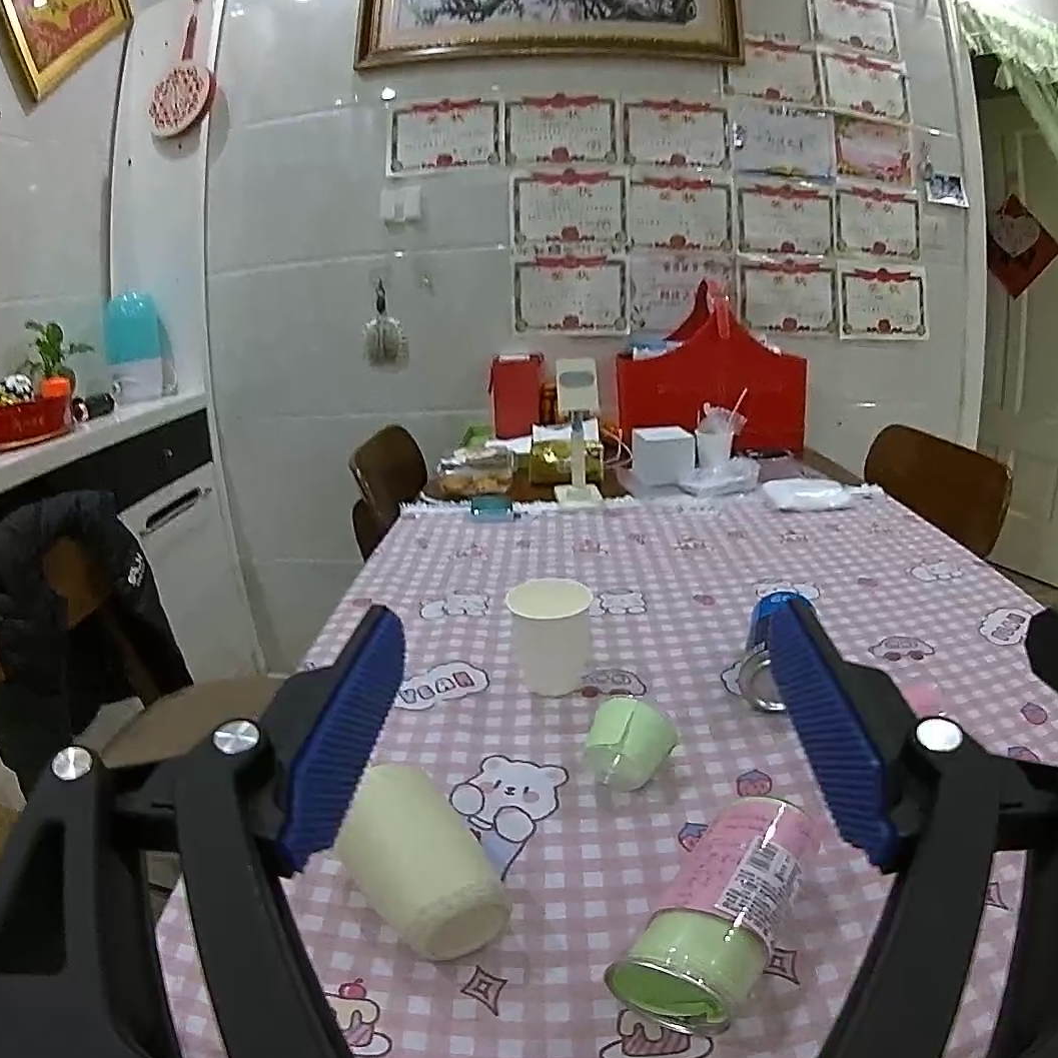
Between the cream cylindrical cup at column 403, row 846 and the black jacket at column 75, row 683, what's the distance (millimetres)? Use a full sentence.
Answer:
In the real scene, the cream cylindrical cup at column 403, row 846 and the black jacket at column 75, row 683 are separated by 957 mm, point to point.
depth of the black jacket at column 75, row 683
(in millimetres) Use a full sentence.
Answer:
From the viewpoint of this photo, the black jacket at column 75, row 683 is 749 mm away.
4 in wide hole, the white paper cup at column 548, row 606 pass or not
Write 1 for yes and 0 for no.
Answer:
1
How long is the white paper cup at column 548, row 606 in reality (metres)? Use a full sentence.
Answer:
The longest measurement of the white paper cup at column 548, row 606 is around 0.103 m.
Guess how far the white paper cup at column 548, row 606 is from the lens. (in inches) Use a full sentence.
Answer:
The white paper cup at column 548, row 606 is at a depth of 19.8 in.
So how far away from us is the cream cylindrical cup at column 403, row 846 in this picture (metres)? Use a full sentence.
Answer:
The estimated depth of the cream cylindrical cup at column 403, row 846 from the camera is 0.262 m.
